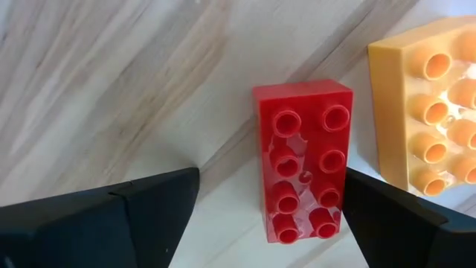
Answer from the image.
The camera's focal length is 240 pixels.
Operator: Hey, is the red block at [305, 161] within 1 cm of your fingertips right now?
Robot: No
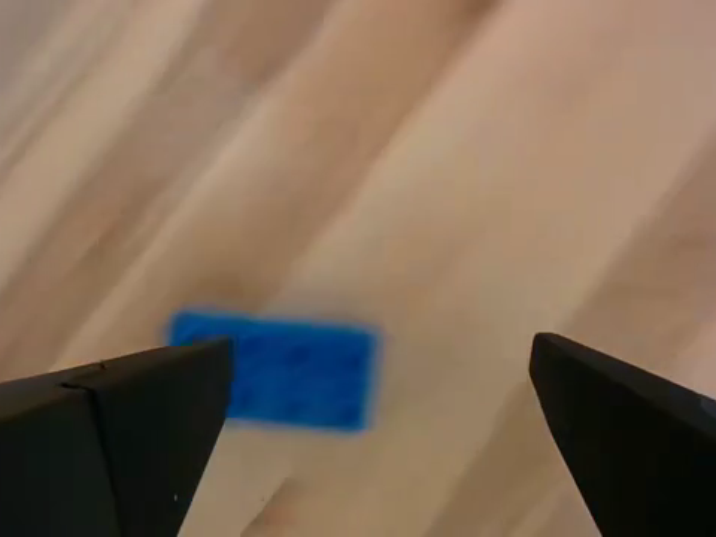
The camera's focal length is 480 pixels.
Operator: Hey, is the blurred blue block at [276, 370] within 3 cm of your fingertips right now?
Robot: No
